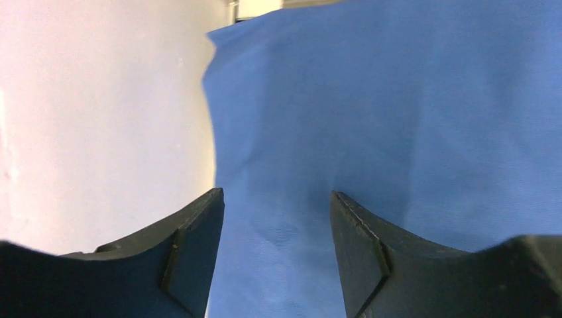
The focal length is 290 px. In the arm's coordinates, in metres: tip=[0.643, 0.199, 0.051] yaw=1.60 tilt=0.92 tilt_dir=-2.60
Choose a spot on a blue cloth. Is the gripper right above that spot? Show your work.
Blue cloth: pixel (385, 101)
Going straight down, the gripper lands at: (294, 188)
Gap right in the image: about 0.049 m
Gap up in the image: about 0.047 m
Image right, in the arm's axes = (cos(yaw), sin(yaw)) = (cos(1.60), sin(1.60)) = (-0.029, 1.000)
Image up, in the arm's axes = (-sin(yaw), cos(yaw)) = (-1.000, -0.029)
Move = gap right * image right + gap up * image up = 0.049 * (-0.029, 1.000) + 0.047 * (-1.000, -0.029) = (-0.048, 0.048) m
New position = tip + move = (0.643, 0.199) + (-0.048, 0.048) = (0.595, 0.247) m
Distance to move = sqrt((-0.048)^2 + 0.048^2) = 0.068 m
Lined up (within 0.02 m)? 0.068 >= 0.02, so no
